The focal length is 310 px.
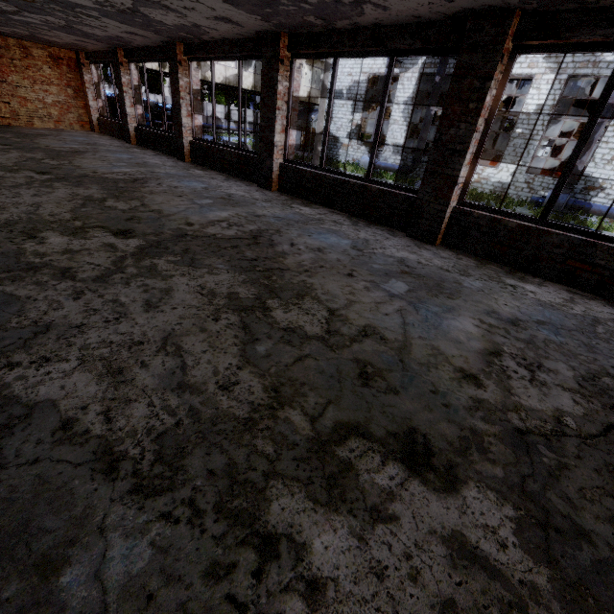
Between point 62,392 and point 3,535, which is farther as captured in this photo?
point 62,392

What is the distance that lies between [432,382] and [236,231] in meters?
3.76

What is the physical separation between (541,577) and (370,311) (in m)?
2.24

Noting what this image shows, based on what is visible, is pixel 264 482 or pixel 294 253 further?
pixel 294 253

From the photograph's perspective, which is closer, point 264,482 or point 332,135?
point 264,482

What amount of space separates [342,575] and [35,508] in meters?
1.38

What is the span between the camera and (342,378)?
2320 millimetres

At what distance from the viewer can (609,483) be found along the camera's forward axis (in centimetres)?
183

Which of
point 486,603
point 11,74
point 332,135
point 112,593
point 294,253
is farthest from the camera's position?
point 332,135

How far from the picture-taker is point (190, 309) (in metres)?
2.87

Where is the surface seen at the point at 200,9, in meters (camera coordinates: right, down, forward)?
(-1.97, -5.55, 5.71)

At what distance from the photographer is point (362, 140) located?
92.0ft

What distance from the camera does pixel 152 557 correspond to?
1271 millimetres

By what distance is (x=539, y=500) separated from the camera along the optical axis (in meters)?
1.68

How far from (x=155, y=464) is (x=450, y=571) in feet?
4.86

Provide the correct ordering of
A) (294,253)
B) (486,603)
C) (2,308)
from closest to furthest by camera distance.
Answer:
1. (486,603)
2. (2,308)
3. (294,253)

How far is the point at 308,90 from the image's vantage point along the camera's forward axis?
2622cm

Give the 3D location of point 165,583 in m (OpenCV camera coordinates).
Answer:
(-0.56, 1.09, 1.21)

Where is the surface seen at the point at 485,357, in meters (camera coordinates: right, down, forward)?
(1.62, 0.46, 2.78)

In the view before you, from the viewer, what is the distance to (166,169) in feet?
29.4

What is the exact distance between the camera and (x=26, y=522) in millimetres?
1323

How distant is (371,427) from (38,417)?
1.96 metres

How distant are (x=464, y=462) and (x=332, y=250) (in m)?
3.43
